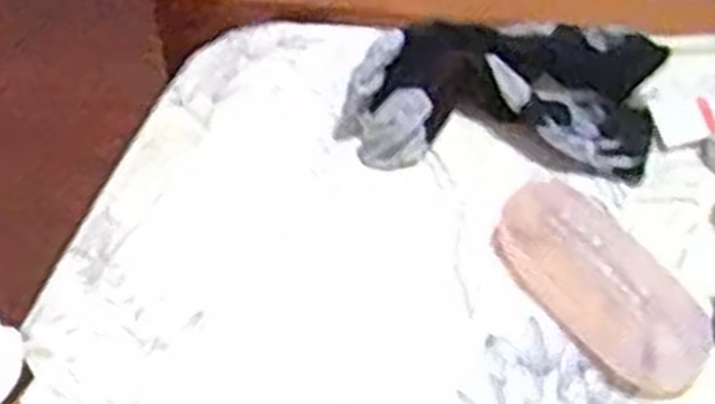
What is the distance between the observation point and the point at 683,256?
0.71 metres

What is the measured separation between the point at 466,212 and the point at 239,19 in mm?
329

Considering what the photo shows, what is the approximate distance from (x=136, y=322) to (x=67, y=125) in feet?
1.45

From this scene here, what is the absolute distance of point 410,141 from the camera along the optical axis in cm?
77.1

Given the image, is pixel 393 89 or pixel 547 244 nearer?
pixel 547 244

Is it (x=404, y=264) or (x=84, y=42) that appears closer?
(x=404, y=264)

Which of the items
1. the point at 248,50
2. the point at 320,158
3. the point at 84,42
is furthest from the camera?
the point at 84,42

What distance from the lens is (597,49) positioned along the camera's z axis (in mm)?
820

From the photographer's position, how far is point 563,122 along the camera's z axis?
2.562 feet

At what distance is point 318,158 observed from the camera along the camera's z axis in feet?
2.63

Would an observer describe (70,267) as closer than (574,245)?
No

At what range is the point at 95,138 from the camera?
1043 mm

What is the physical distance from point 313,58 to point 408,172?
0.14 meters

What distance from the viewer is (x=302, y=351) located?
65.3cm

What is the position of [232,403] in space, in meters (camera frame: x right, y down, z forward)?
(-0.069, 0.111, 0.626)

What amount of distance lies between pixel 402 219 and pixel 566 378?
163 mm

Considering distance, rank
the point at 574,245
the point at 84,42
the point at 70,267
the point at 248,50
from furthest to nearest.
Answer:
the point at 84,42
the point at 248,50
the point at 70,267
the point at 574,245

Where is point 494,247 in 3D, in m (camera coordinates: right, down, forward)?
(0.085, 0.028, 0.697)

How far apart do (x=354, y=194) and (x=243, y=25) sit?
0.784 ft

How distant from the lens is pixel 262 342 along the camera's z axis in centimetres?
65.9

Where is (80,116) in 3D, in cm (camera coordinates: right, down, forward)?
(-25.7, -7.9, 105.0)

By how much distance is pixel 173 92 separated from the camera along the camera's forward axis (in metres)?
0.90
